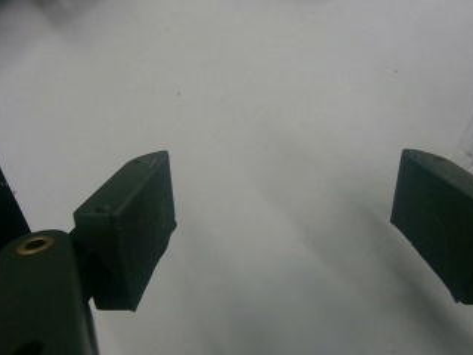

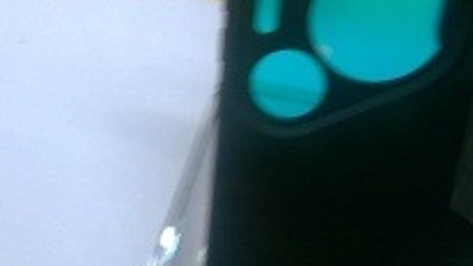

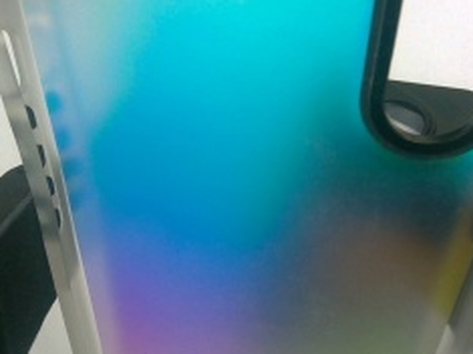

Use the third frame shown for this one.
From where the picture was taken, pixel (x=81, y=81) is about 58 mm away.
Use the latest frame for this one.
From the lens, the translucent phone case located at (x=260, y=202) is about 66 mm away.
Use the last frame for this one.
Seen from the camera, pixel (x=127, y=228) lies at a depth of 68 mm.
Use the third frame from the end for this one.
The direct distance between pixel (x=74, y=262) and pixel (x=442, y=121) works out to 134 mm.
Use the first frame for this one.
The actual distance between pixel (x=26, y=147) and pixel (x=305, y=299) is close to 198 mm.
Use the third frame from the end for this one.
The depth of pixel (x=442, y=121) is 123 mm.
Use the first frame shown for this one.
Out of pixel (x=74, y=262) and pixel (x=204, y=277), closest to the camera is pixel (x=74, y=262).
